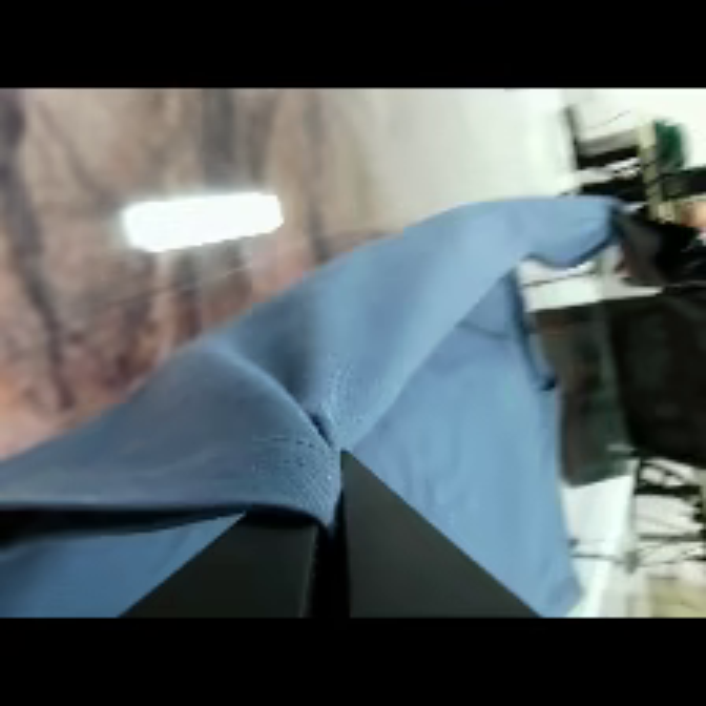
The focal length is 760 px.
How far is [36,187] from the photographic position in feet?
0.879

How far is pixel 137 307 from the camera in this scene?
0.302m

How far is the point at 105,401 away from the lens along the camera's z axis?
28.2 cm

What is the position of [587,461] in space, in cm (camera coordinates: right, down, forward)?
(34.9, 13.0, 102.0)

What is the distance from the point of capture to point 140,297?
0.305 m

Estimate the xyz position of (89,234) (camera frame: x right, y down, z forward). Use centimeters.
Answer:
(-9.0, -4.9, 28.6)

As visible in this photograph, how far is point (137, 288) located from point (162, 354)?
2.9cm

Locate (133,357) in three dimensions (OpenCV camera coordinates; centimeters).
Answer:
(-7.7, -0.3, 29.8)

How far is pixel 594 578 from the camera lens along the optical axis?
37.16 inches

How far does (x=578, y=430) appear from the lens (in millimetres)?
982

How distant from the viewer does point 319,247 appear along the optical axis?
0.433m

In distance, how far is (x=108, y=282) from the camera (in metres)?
0.291

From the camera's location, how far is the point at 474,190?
2.328ft
